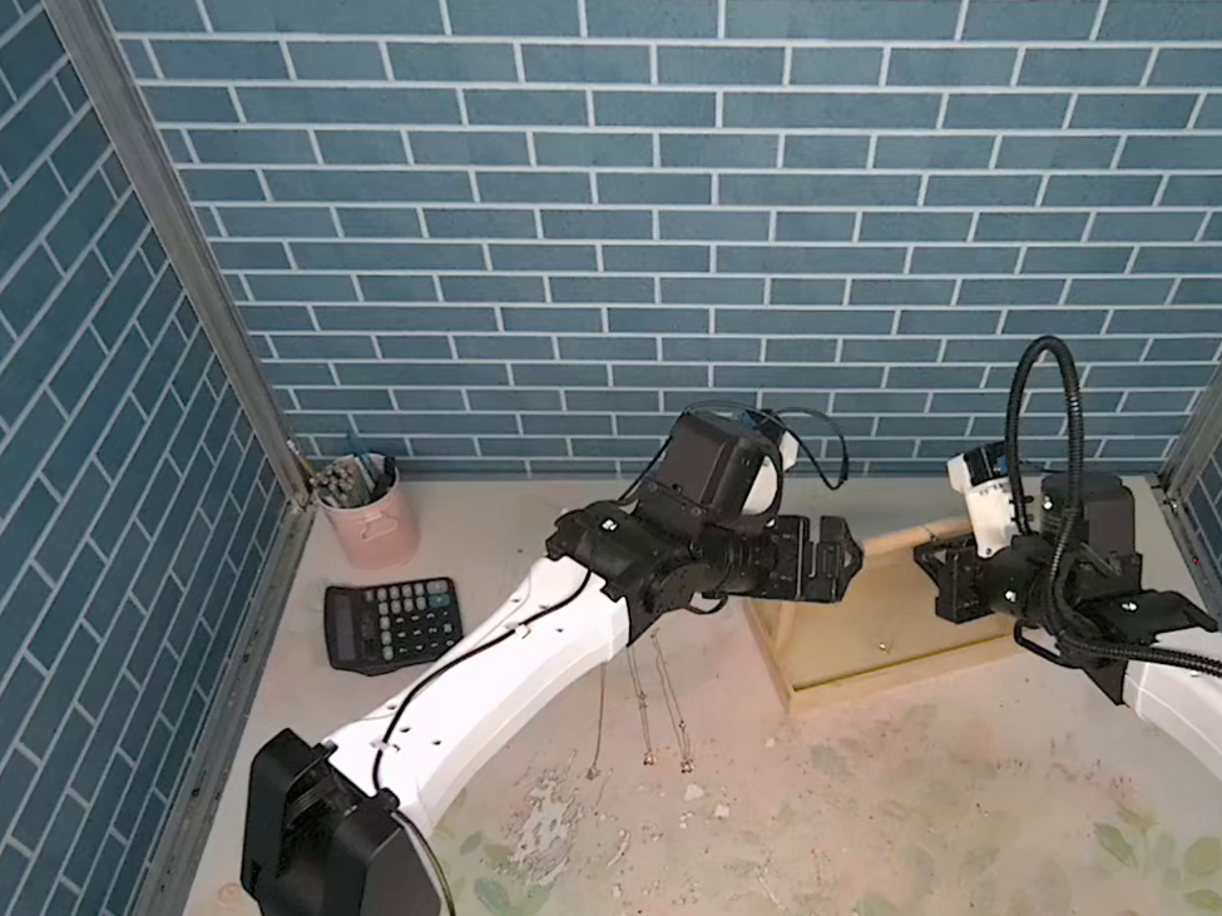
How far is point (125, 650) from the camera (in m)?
0.904
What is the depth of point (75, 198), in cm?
83.3
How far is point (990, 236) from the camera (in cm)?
99.7
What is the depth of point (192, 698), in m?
1.025
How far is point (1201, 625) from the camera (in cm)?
61.9
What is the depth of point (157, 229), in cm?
95.4
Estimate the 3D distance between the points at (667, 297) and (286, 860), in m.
0.748
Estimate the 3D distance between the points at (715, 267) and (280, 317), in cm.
51.2
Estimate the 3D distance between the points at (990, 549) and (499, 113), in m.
0.621
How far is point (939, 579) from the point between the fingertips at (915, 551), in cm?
4.7
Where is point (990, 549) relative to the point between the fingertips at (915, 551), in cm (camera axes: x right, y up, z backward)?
4.2, 0.1, 9.4
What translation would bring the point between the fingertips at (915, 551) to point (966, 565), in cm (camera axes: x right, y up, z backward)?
1.9, -1.3, 10.4
